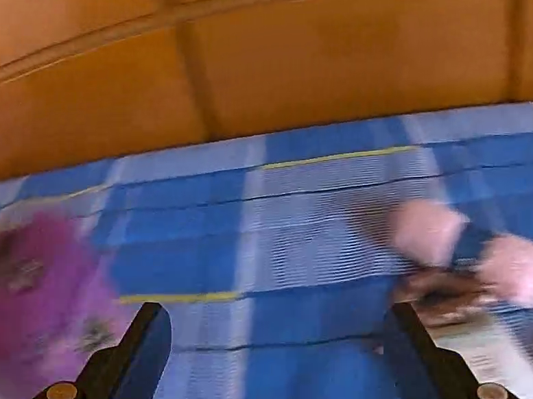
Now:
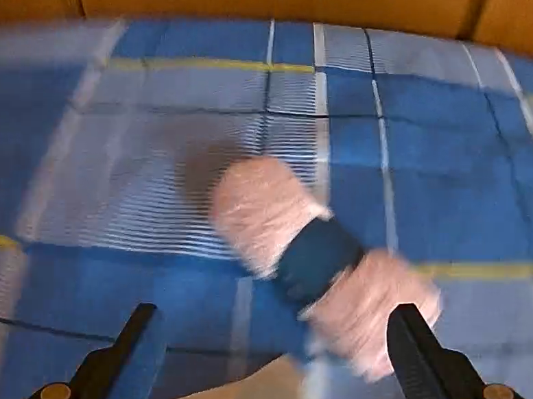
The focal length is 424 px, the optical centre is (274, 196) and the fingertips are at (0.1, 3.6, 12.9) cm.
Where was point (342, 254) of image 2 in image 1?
[486, 241]
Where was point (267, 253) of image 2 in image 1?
[439, 253]
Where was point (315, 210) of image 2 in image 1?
[461, 219]
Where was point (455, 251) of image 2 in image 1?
out of view
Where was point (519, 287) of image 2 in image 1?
out of view
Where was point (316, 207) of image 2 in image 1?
[461, 217]
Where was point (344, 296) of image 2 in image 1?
[494, 264]
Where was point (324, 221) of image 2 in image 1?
[468, 224]
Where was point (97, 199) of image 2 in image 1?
[296, 255]
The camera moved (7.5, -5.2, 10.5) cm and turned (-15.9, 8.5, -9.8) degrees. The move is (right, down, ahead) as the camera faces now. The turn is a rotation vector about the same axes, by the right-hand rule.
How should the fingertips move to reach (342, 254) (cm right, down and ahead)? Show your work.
In image 1: (486, 241)
Lens distortion: too large to triangulate
Depth by eye: about 19.0 cm
Right of the camera = (x - centre x) * depth / focal length = (342 - 274) * 19.0 / 424 = 3.0 cm
Down from the camera = (y - centre y) * depth / focal length = (254 - 196) * 19.0 / 424 = 2.6 cm
From the fingertips = (right, down, depth) - fingertips = (3.0, 2.6, 19.0) - (0.1, 3.6, 12.9) = (2.9, -1.0, 6.1) cm
Would the fingertips close on that exact spot? no
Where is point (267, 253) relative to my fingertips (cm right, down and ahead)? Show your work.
In image 1: (439, 253)
Lens distortion: too large to triangulate
Depth by eye: about 20.1 cm
Right of the camera = (x - centre x) * depth / focal length = (267 - 274) * 20.1 / 424 = -0.3 cm
Down from the camera = (y - centre y) * depth / focal length = (253 - 196) * 20.1 / 424 = 2.7 cm
From the fingertips = (right, down, depth) - fingertips = (-0.3, 2.7, 20.1) - (0.1, 3.6, 12.9) = (-0.4, -0.9, 7.2) cm
Would the fingertips close on that exact spot? no
